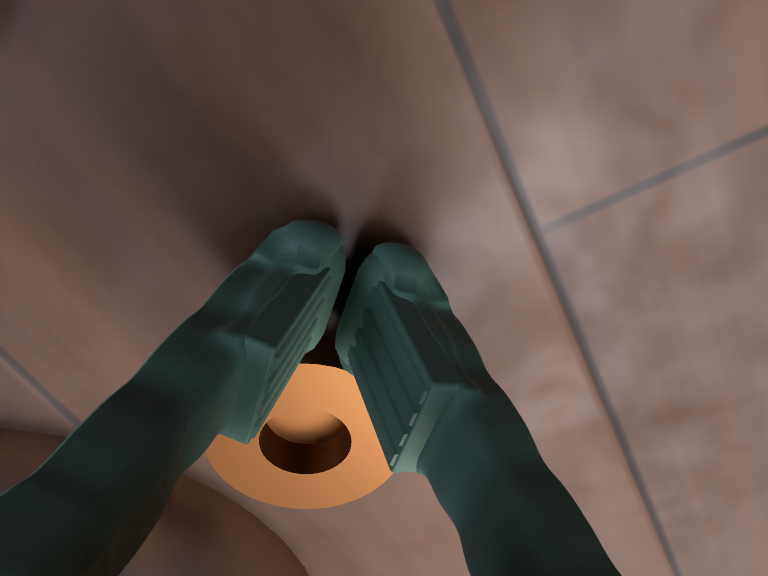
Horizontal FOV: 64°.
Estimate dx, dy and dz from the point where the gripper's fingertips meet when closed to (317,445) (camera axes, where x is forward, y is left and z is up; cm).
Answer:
(2.5, 0.8, -4.1)

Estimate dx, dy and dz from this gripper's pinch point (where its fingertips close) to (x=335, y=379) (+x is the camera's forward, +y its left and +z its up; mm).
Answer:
(2, 1, -21)

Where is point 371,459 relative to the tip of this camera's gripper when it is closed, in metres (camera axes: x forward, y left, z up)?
(0.016, -0.006, -0.042)

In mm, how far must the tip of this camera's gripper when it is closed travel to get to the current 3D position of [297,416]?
41

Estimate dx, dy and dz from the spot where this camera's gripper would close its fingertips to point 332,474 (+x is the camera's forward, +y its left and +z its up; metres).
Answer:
(0.018, 0.003, -0.046)

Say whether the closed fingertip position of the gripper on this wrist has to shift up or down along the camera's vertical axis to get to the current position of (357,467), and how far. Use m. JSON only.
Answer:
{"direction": "down", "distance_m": 0.044}

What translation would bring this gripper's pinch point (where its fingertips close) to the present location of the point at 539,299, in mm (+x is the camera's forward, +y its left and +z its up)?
(5, -45, -3)

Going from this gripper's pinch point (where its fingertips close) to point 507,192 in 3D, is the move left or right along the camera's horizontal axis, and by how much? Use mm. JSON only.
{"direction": "right", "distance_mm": 35}

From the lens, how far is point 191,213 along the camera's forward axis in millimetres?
125

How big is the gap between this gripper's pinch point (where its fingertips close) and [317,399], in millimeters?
27

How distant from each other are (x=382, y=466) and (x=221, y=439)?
0.129ft

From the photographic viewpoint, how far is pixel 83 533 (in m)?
0.06

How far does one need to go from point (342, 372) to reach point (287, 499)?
44 millimetres

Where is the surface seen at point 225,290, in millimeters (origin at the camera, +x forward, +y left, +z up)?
(104, 27, 0)

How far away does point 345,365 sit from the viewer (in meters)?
0.13

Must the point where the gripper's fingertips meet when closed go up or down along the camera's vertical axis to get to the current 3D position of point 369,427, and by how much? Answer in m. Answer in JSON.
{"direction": "down", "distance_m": 0.033}

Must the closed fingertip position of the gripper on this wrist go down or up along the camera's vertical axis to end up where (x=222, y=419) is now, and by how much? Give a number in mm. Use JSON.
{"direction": "down", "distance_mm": 21}

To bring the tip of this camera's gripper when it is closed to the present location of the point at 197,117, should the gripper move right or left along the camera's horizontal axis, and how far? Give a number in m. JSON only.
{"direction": "left", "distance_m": 0.025}

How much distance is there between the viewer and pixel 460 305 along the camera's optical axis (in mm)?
141
